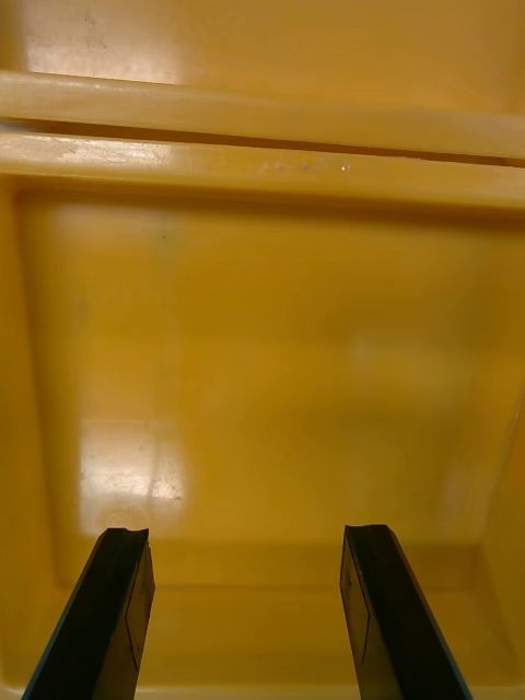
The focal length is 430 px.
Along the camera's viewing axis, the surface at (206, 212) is 0.226 metres out.
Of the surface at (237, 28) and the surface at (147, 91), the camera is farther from the surface at (237, 28).
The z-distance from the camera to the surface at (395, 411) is 0.268 metres.
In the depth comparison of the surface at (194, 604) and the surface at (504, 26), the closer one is the surface at (504, 26).
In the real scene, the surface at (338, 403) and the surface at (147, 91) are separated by 0.193 metres, point to point.
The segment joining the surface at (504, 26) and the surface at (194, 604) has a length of 0.381 metres.
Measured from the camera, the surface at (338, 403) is 0.265 metres away.
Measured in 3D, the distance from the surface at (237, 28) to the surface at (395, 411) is 0.225 metres.
